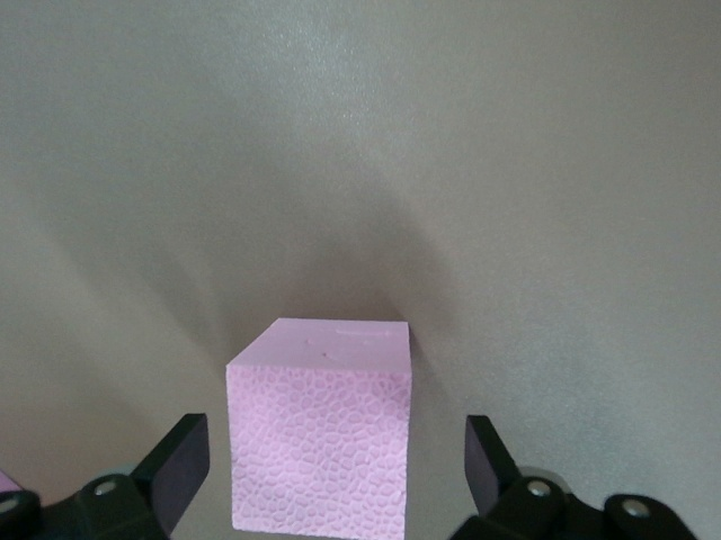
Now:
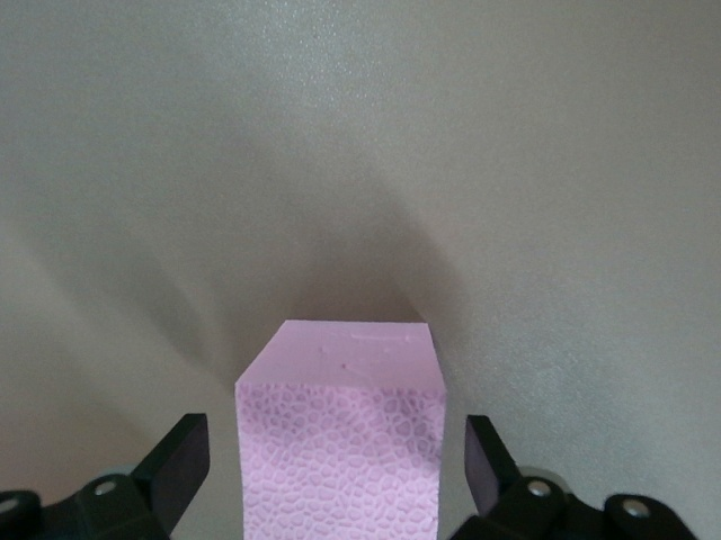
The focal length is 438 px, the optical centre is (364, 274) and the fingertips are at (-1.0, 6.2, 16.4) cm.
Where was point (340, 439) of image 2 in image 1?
[318, 417]
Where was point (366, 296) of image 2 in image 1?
[353, 296]
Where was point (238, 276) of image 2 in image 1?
[236, 276]
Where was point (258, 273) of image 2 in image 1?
[254, 274]
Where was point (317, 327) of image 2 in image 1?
[305, 324]
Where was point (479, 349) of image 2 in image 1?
[457, 346]
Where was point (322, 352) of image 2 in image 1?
[307, 343]
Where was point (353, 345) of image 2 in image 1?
[335, 339]
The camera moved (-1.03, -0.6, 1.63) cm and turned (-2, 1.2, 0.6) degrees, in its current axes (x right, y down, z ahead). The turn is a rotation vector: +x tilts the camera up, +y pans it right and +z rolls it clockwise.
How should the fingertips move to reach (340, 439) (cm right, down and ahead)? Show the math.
Same point in image 1: (318, 417)
Lens distortion: small
Without the rotation = (318, 417) rotated by (2, -1.2, -0.6) degrees = (311, 401)
Shift in y = 401 - 439 = -38 px
Pixels from centre = 401 - 274 = 127 px
Depth = (focal length * move down - pixels from centre * move ahead) / shift = (438 * (-0.6) - 127 * 1.63) / (-38) = (-262.8 - 207.01) / (-38) = -469.81 / (-38) = 12.4 cm
Right of the camera = (x - centre x) * depth / focal length = (340 - 364) * 12.4 / 438 = -0.7 cm
Down from the camera = (y - centre y) * depth / focal length = (439 - 274) * 12.4 / 438 = 4.7 cm
Offset = (right, down, depth) - fingertips = (-0.7, 4.7, 12.4) - (-1.0, 6.2, 16.4) = (0.3, -1.5, -4.0) cm
Between the fingers? no
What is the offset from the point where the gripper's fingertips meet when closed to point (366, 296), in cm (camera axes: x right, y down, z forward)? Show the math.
Same point in image 1: (353, 296)
Lens distortion: small
Without the rotation = (353, 296) rotated by (2, -1.2, -0.6) degrees = (344, 281)
Shift in x = 344 - 366 = -22 px
Pixels from centre = 344 - 364 = -20 px
Depth = (focal length * move right - pixels from centre * move ahead) / shift = (438 * (-1.03) - (-20) * 1.63) / (-22) = (-451.14 - (-32.6)) / (-22) = -418.54 / (-22) = 19.0 cm
Right of the camera = (x - centre x) * depth / focal length = (366 - 364) * 19.0 / 438 = 0.1 cm
Down from the camera = (y - centre y) * depth / focal length = (296 - 274) * 19.0 / 438 = 1.0 cm
Offset = (right, down, depth) - fingertips = (0.1, 1.0, 19.0) - (-1.0, 6.2, 16.4) = (1.1, -5.2, 2.6) cm
Between the fingers? no
